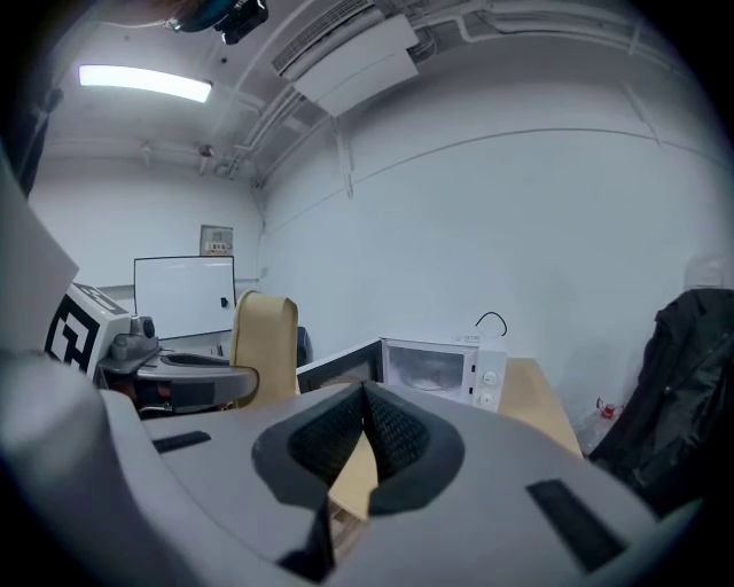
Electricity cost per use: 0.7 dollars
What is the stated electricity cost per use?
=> The stated electricity cost per use is 0.7 dollars.
the depth at point <515, 217>? Measure in centimetres.
=> ~71.8 centimetres
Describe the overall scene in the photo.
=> A grey gripper with black textured fingers fills the foreground of a room with plain white walls. Beyond it are a white microwave with its door open, a tan upright object, a whiteboard and another grey gripper-like device. Dark clothing hangs at the right, and pipes and a lit light panel are on the ceiling.
What is the distance between the microwave seen at <442, 366> and the point seen at <265, 342>, measured point to point? Measure in centimetres.
=> ~66.1 centimetres
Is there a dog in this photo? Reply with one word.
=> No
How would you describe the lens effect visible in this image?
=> Wide fisheye distortion with dark corners.
Checking: how far is the microwave seen at <442, 366> from my camera right now? Measure in centimetres.
=> ~62.5 centimetres
